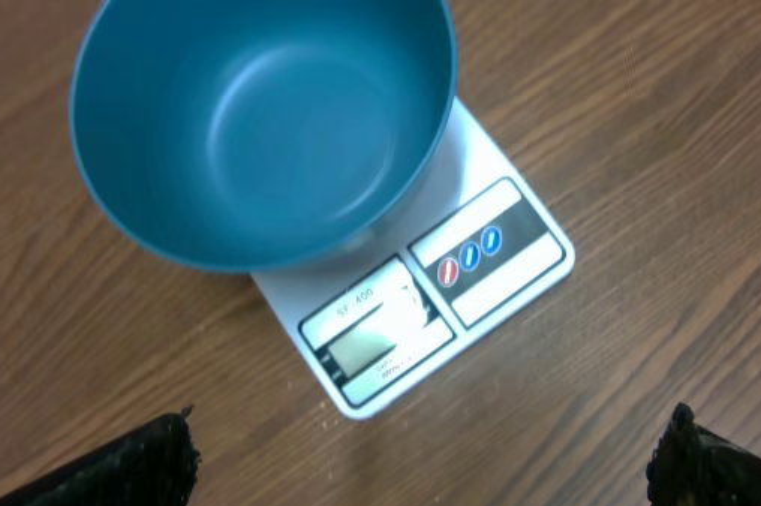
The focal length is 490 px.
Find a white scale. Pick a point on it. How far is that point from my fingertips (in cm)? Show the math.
Where the fingertips would meet: pixel (428, 442), depth ≈ 9.5 cm
White scale: pixel (382, 309), depth ≈ 26.1 cm
Ahead = object depth − fingertip depth = 26.1 − 9.5 = 16.6 cm
Right of the fingertips ≈ -2.6 cm
Down from the fingertips ≈ -1.3 cm
Total distance = √(ahead² + right² + down²) = √(16.6² + (-2.6)² + (-1.3)²) = 16.9 cm
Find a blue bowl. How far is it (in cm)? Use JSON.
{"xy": [259, 107], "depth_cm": 26.9}
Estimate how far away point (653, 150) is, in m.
0.28
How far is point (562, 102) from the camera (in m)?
0.29
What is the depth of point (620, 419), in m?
0.26
